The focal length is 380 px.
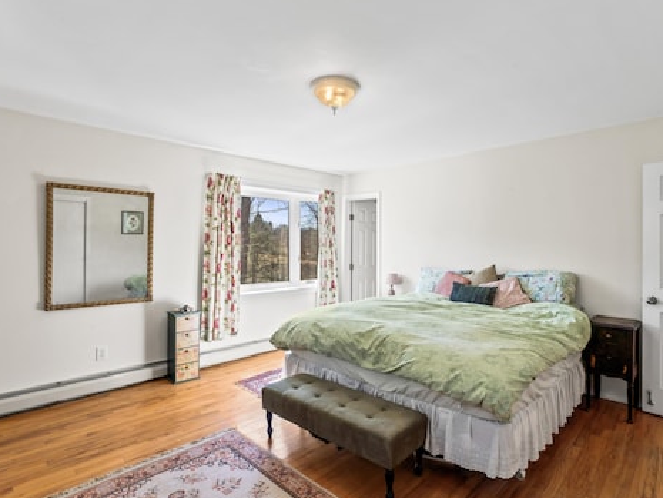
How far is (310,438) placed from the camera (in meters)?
2.75

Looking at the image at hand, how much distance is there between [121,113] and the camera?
10.5ft

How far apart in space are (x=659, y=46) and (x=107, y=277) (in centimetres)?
438

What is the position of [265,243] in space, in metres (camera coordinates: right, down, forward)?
(-0.85, -0.08, 5.04)

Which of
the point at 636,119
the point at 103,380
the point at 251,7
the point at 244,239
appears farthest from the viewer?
the point at 244,239

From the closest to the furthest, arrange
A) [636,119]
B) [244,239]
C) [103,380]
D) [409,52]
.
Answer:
[409,52], [636,119], [103,380], [244,239]

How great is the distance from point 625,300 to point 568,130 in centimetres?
160

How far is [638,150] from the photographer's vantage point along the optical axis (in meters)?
3.12

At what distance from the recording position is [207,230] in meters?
4.26

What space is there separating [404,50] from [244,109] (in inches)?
57.3

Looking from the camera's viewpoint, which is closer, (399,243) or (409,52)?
(409,52)

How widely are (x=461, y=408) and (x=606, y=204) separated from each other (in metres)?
2.45

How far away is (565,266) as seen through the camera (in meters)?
3.57

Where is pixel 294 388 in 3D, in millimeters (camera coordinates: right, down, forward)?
(-244, 943, 2626)

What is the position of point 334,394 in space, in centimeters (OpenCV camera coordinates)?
(3, 93, 249)

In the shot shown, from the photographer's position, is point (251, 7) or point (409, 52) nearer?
point (251, 7)

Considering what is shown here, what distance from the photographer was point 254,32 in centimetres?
192

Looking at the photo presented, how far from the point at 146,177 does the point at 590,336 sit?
427 centimetres

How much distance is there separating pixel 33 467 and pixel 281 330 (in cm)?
173

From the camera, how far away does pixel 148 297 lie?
3.89 m

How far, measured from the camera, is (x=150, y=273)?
153 inches

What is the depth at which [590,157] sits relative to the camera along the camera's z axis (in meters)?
3.39
